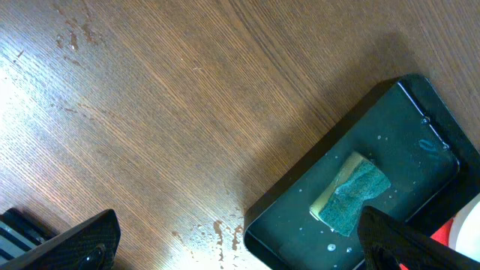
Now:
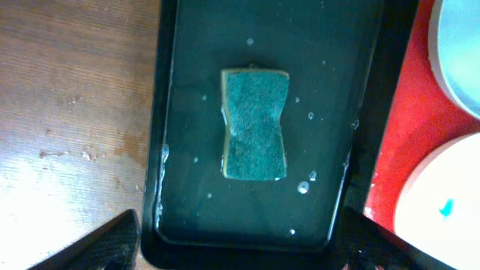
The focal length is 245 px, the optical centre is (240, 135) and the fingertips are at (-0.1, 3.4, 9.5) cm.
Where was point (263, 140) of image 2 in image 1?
[354, 208]
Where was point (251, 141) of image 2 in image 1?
[347, 205]
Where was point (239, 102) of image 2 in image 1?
[358, 179]
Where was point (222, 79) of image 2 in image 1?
[355, 157]
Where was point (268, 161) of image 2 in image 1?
[347, 222]
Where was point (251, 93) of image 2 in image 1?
[368, 179]
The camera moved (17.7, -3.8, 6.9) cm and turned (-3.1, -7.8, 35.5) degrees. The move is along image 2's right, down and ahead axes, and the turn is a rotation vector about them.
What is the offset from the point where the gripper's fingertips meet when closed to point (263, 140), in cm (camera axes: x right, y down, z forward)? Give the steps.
Same point in image 1: (354, 208)
Lens distortion: small
Corrected for the turn = (354, 208) rotated by (3.1, 7.8, -35.5) degrees = (414, 104)
Shift in x = 414 − 263 = 151 px
Pixels from centre = 414 − 240 = 174 px
Depth = (focal length × move right − pixels from centre × move ahead) ÷ shift = (245 × 17.7 − 174 × 6.9) ÷ 151 = (4336.5 − 1200.6) ÷ 151 = 3135.9 ÷ 151 = 20.8 cm
Right of the camera = (x − centre x) × depth ÷ focal length = (263 − 240) × 20.8 ÷ 245 = 2.0 cm
Down from the camera = (y − centre y) × depth ÷ focal length = (140 − 135) × 20.8 ÷ 245 = 0.4 cm
From the fingertips = (right, down, depth) − fingertips = (2.0, 0.4, 20.8) − (-0.1, 3.4, 9.5) = (2.1, -3.0, 11.3) cm
Is that point where the fingertips would close? no
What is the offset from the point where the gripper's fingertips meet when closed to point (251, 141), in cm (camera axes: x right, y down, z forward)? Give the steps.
Same point in image 1: (347, 205)
Lens distortion: small
Corrected for the turn = (347, 205) rotated by (3.1, 7.8, -35.5) degrees = (406, 106)
Shift in x = 406 − 251 = 155 px
Pixels from centre = 406 − 240 = 166 px
Depth = (focal length × move right − pixels from centre × move ahead) ÷ shift = (245 × 17.7 − 166 × 6.9) ÷ 155 = (4336.5 − 1145.4) ÷ 155 = 3191.1 ÷ 155 = 20.6 cm
Right of the camera = (x − centre x) × depth ÷ focal length = (251 − 240) × 20.6 ÷ 245 = 0.9 cm
Down from the camera = (y − centre y) × depth ÷ focal length = (141 − 135) × 20.6 ÷ 245 = 0.5 cm
From the fingertips = (right, down, depth) − fingertips = (0.9, 0.5, 20.6) − (-0.1, 3.4, 9.5) = (1.0, -2.9, 11.1) cm
Is that point where the fingertips would close? no
